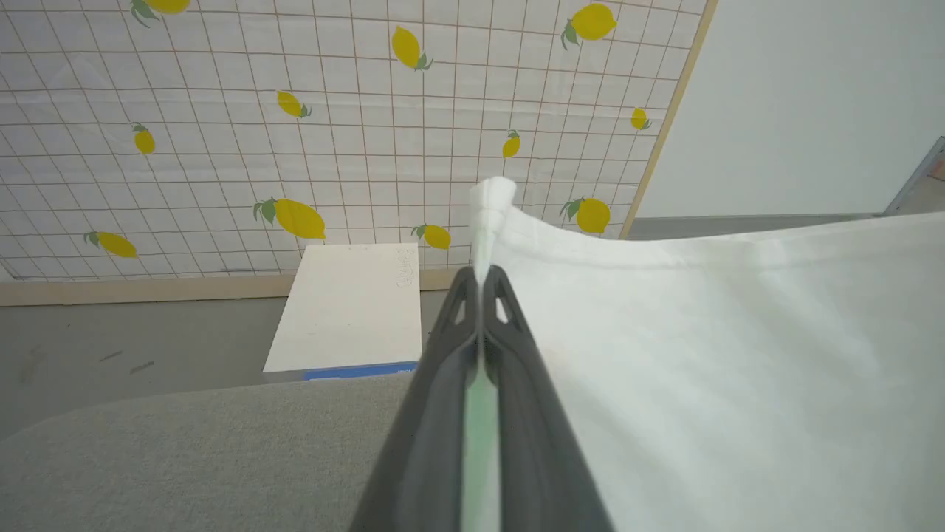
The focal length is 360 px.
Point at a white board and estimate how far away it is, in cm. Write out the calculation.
Position in the image: (349, 324)
Edge pixels: (283, 309), (418, 303)
Span in the image = √((418 − 283)² + (309 − 303)²) = 135 px
Actual span ≈ 21.8 cm
Depth = focal length × actual span ÷ span in the image = 360 × 21.8 ÷ 135 = 58.1 cm
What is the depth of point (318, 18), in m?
0.486
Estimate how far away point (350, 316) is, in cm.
58.7
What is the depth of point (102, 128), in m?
0.521
